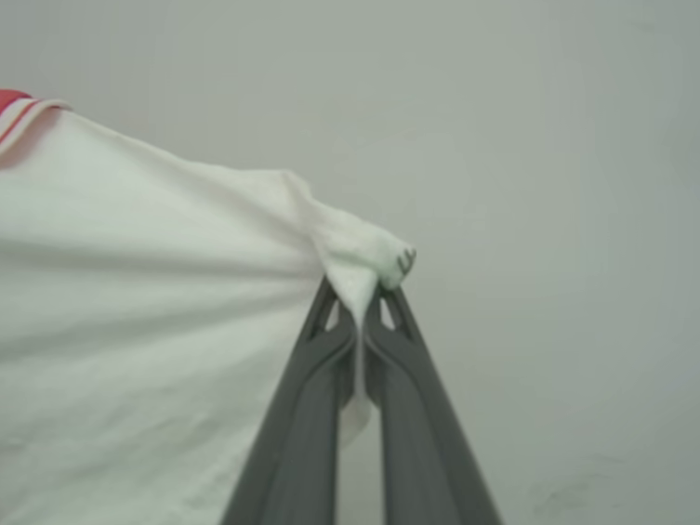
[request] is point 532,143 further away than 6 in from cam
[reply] Yes
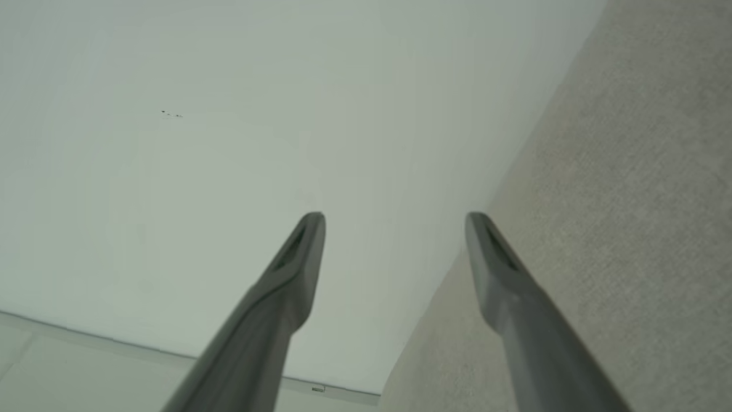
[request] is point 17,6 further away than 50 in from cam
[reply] No
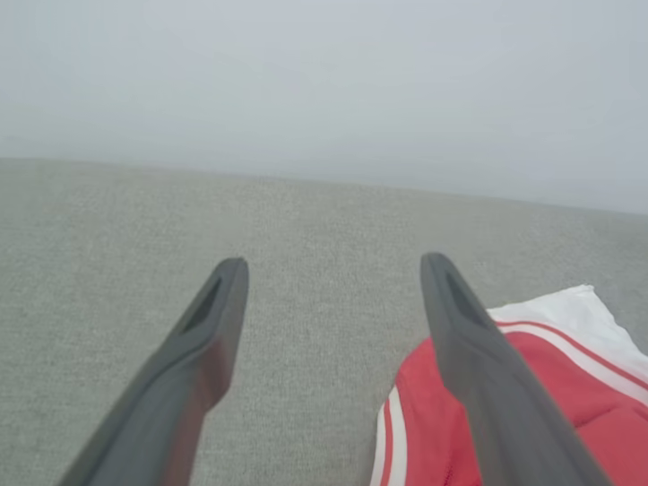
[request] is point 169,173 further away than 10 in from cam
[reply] Yes
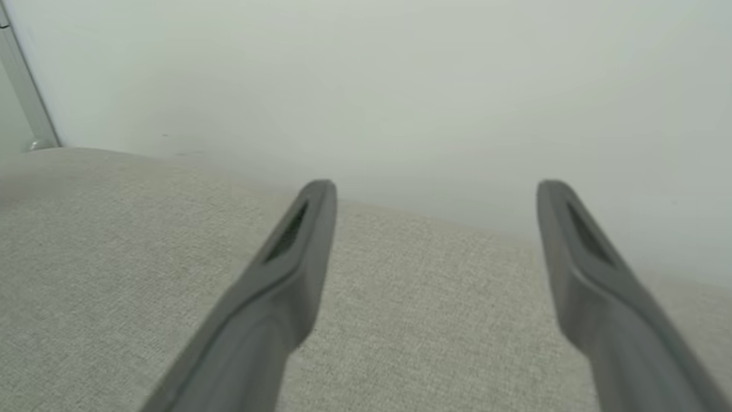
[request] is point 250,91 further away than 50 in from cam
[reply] No
